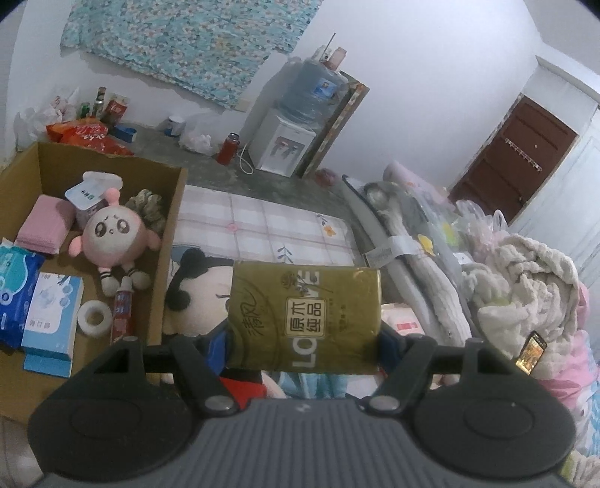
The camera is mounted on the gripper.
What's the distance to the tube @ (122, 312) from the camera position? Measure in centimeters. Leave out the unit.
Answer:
27.9
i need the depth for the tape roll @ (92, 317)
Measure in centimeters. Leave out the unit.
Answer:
26.6
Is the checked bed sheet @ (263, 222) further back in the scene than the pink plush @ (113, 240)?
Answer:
Yes.
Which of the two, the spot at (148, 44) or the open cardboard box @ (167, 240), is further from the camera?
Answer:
spot at (148, 44)
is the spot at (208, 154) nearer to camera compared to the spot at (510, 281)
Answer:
No.
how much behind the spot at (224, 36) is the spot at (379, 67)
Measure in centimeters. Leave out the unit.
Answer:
36.7
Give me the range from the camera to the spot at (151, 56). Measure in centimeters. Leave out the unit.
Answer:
106.4
